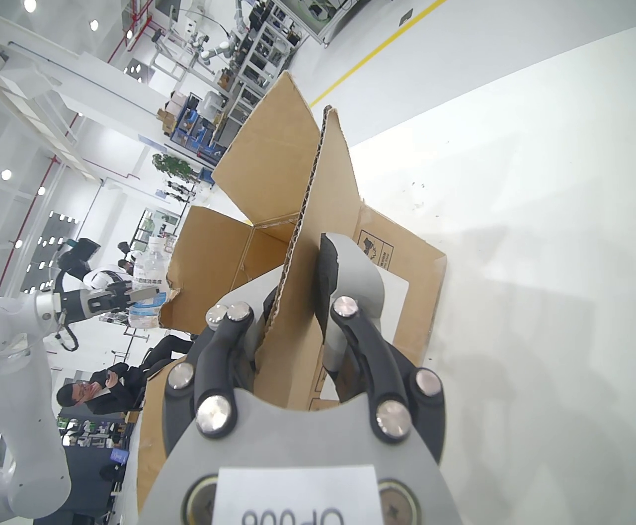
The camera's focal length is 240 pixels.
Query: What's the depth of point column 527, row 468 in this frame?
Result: roughly 17.8 centimetres
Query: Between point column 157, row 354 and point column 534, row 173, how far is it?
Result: roughly 270.8 centimetres
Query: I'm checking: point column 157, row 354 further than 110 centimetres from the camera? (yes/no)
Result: yes
